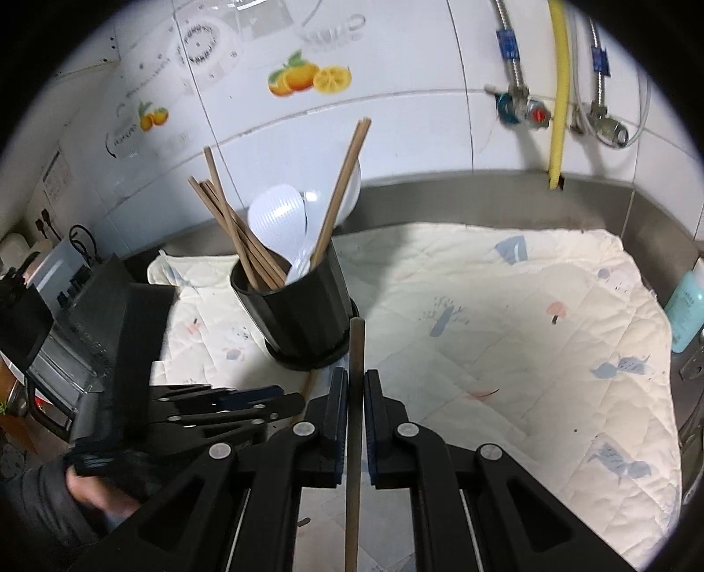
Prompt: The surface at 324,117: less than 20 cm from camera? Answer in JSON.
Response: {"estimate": false}

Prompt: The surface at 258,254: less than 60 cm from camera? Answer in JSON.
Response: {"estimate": true}

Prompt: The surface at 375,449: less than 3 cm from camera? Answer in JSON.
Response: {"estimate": false}

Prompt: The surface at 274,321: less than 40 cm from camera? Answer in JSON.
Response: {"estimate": true}

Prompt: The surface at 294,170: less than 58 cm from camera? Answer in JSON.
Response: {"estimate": true}

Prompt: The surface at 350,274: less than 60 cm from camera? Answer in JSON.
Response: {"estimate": true}

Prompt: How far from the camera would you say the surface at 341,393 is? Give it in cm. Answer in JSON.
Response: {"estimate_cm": 10.0}

